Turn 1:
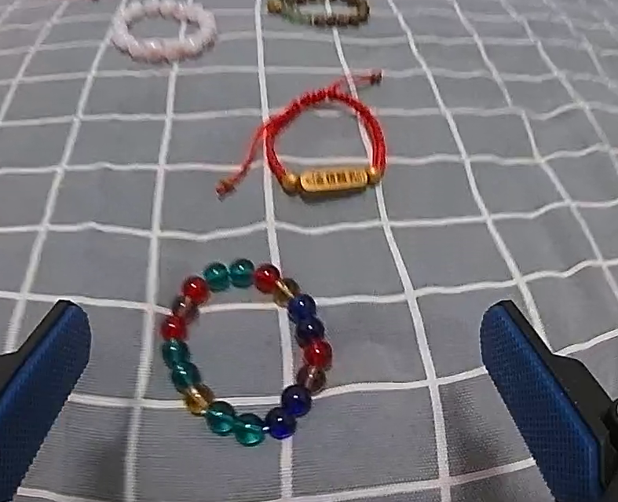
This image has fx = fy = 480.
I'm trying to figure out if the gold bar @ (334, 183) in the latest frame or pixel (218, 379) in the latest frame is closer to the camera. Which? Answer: Pixel (218, 379) in the latest frame.
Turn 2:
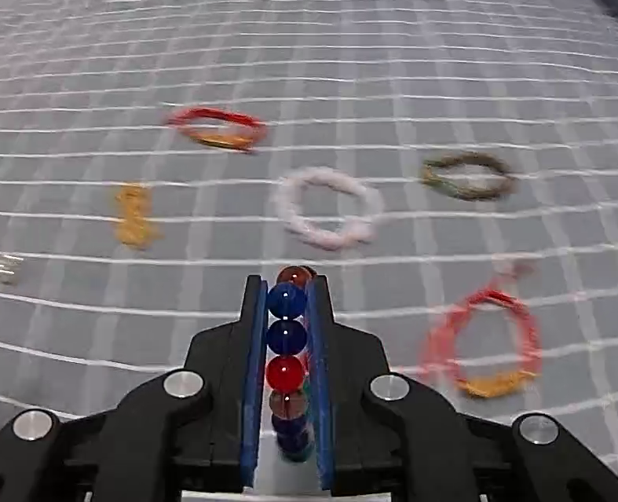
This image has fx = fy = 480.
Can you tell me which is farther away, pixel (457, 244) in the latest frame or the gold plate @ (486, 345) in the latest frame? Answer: Pixel (457, 244) in the latest frame.
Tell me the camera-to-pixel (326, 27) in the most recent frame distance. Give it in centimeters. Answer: 52.8 cm.
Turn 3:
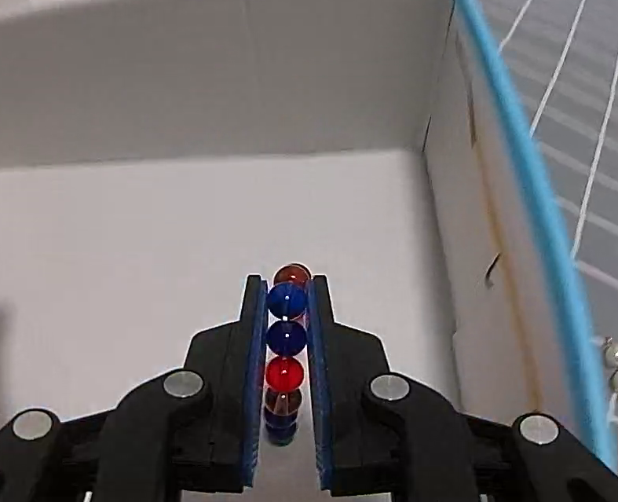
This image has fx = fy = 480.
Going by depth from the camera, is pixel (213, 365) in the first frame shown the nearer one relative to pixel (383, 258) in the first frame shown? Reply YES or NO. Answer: YES.
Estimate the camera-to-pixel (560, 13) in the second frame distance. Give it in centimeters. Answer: 56.0 cm.
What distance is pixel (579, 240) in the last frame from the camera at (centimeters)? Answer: 25.0 cm.
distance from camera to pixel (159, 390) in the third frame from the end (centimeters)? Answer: 15.2 cm.
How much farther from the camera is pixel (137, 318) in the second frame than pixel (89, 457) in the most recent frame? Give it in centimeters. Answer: 21.3 cm.
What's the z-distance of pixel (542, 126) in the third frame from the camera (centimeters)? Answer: 29.4 cm.
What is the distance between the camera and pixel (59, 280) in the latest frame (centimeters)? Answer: 24.7 cm.
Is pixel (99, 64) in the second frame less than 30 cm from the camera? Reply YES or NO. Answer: NO.
